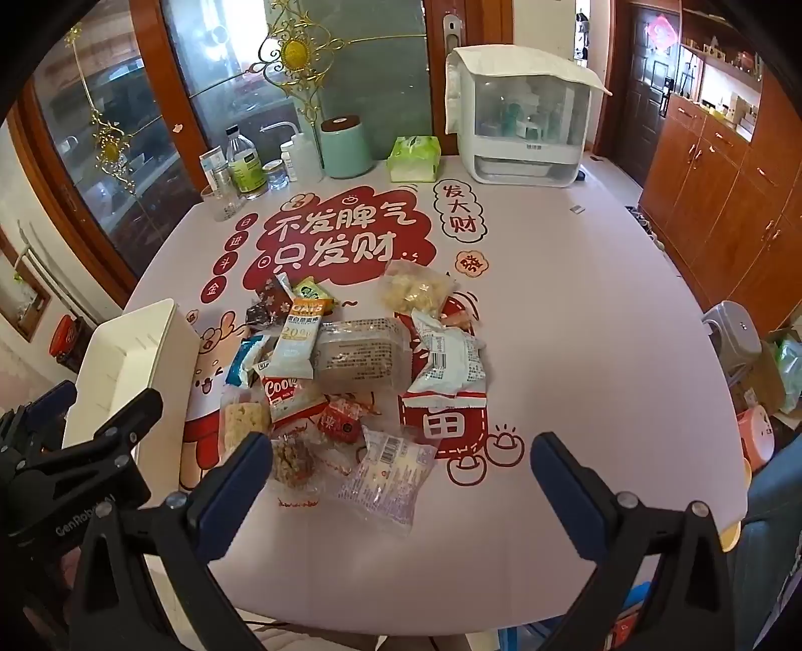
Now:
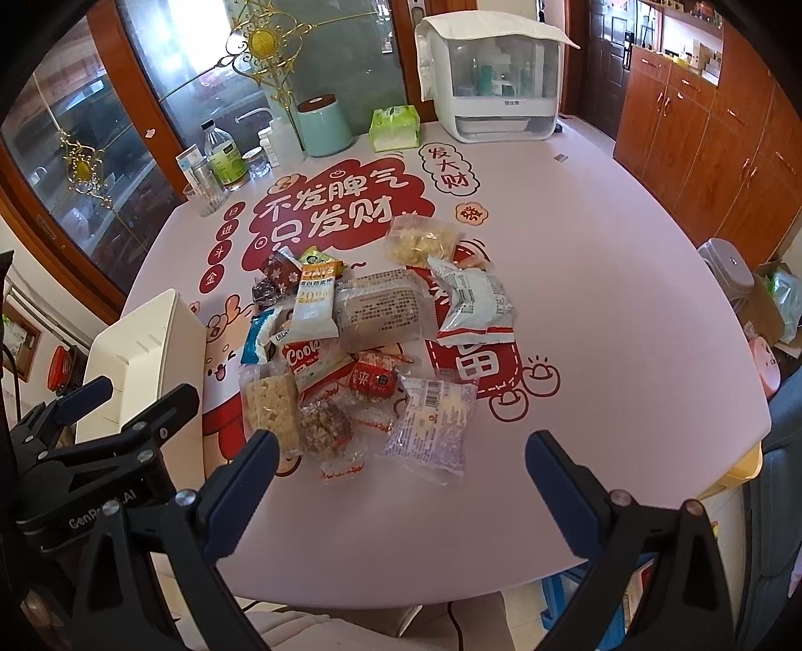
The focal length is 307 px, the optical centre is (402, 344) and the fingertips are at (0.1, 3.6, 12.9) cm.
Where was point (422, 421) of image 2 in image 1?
[374, 475]
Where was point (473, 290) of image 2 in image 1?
[448, 355]
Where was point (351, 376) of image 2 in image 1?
[320, 417]
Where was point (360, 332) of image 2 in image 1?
[334, 378]
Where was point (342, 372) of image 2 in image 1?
[314, 410]
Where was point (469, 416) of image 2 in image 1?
[423, 476]
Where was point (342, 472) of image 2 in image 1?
[298, 503]
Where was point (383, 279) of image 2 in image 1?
[366, 327]
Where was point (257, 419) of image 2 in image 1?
[231, 440]
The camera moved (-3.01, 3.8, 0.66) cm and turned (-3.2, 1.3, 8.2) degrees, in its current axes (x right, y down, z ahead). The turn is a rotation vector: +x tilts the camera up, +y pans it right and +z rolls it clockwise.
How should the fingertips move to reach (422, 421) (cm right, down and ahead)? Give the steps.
In image 1: (374, 475)
Lens distortion: too large to triangulate
Estimated depth ≈ 24.4 cm
Right of the camera ≈ 1.6 cm
Down from the camera ≈ 6.3 cm
From the fingertips = (right, down, depth) − fingertips = (1.6, 6.3, 24.4) − (0.1, 3.6, 12.9) = (1.5, 2.7, 11.5) cm
Would closing now pinch that exact spot? no
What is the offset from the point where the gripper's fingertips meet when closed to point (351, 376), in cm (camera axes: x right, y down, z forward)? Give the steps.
In image 1: (320, 417)
Lens distortion: too large to triangulate
Estimated depth ≈ 28.9 cm
Right of the camera = (x − centre x) × depth ÷ focal length = (351 − 402) × 28.9 ÷ 307 = -4.8 cm
Down from the camera = (y − centre y) × depth ÷ focal length = (376 − 344) × 28.9 ÷ 307 = 3.0 cm
From the fingertips = (right, down, depth) − fingertips = (-4.8, 3.0, 28.9) − (0.1, 3.6, 12.9) = (-4.9, -0.6, 16.0) cm
Would closing now pinch that exact spot? no
